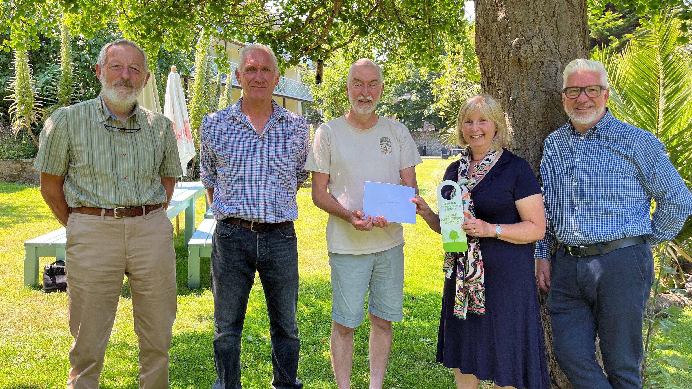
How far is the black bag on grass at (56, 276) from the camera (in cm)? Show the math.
Edges: (57, 260), (57, 290)
Actual size ≈ 36.8 cm
Size in pixels = 290 − 260 = 30 px
Focal length ≈ 450 px
Depth = focal length × actual size / size in pixels = 450 × 36.8 / 30 = 552.0 cm
